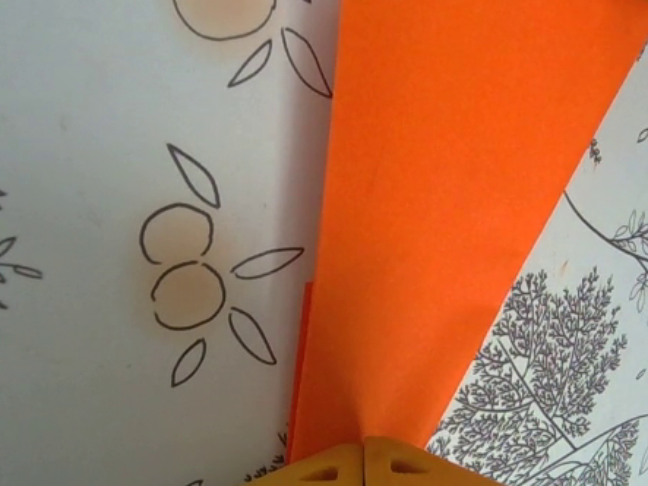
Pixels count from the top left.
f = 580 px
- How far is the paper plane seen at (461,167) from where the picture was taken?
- 8.7 centimeters
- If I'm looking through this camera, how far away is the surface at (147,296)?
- 7.1 centimeters
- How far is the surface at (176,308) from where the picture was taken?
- 7.3 centimeters
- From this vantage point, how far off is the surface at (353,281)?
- 8.3 centimeters
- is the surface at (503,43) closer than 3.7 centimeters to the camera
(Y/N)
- N
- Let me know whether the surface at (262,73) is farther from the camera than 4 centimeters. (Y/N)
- Y
